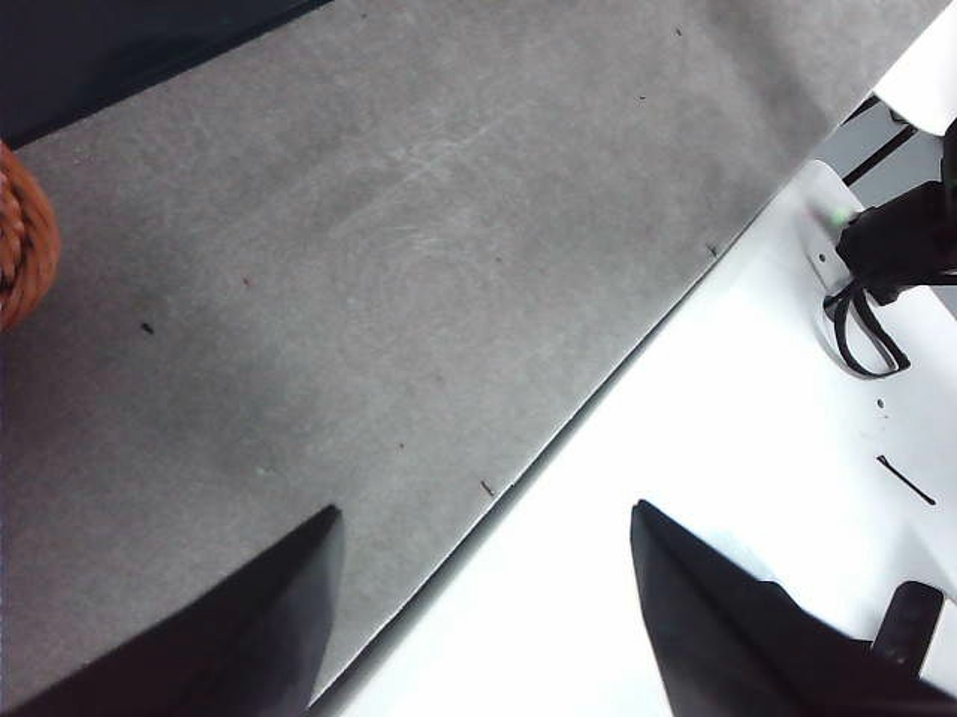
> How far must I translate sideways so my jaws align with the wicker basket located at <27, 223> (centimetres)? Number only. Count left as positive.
13.8
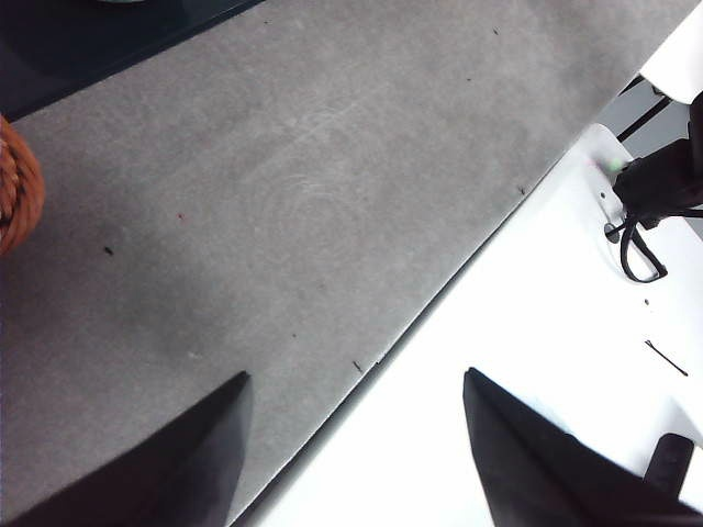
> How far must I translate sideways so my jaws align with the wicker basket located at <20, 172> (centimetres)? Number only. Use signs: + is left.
14.0
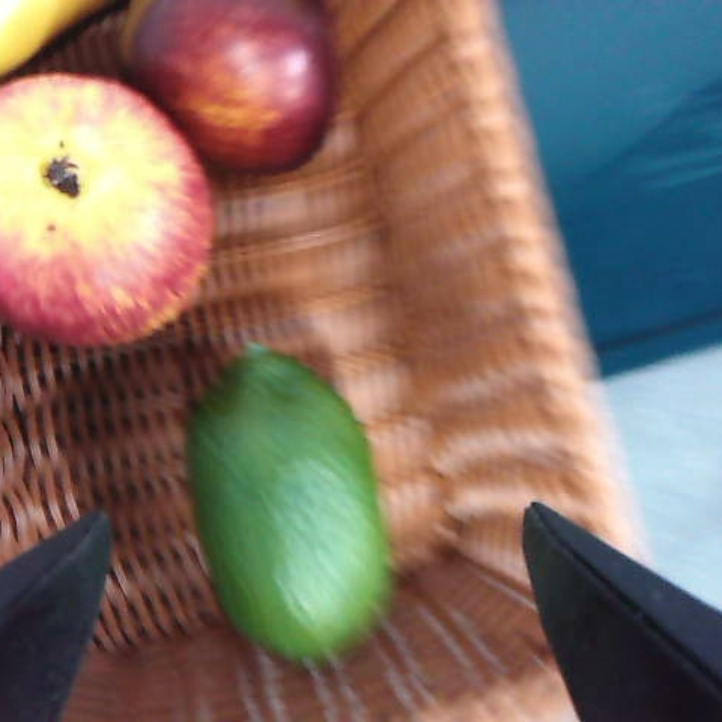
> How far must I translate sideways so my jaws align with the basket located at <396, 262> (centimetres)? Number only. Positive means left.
-2.6
